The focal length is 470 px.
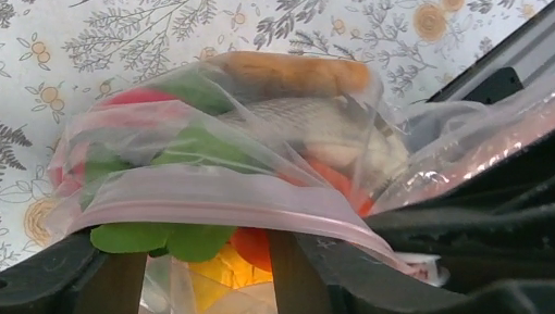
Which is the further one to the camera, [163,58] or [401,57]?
[401,57]

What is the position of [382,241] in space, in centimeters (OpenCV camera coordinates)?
(2.6, 2.2, 12.6)

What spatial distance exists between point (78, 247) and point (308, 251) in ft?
0.15

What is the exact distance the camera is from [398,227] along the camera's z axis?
136 mm

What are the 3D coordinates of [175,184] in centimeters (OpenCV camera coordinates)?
(-2.6, 0.7, 11.5)

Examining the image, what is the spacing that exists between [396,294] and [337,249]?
0.086ft

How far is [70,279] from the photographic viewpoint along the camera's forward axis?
0.07 metres

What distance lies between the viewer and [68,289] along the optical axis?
7.0 cm

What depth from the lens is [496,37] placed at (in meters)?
0.53

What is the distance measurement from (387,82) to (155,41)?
23.2cm

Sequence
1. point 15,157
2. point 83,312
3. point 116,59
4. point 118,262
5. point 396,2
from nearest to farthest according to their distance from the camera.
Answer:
1. point 83,312
2. point 118,262
3. point 15,157
4. point 116,59
5. point 396,2

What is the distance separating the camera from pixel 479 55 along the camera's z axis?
525 millimetres

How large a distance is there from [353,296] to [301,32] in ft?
1.27

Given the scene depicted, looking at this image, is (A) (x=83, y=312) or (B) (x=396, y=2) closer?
(A) (x=83, y=312)

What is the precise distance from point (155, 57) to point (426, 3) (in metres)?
0.29

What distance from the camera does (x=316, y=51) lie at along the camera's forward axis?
439 mm

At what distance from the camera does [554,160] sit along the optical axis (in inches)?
5.64

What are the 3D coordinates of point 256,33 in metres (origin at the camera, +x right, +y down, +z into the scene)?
(-0.020, -0.110, 0.414)

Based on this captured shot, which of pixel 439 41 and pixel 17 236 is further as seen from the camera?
pixel 439 41

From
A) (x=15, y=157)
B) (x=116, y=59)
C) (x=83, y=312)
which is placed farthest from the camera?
(x=116, y=59)

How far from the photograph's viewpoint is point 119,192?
0.367 feet

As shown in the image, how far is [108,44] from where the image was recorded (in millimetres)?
359

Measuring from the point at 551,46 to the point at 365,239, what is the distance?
55.0 centimetres
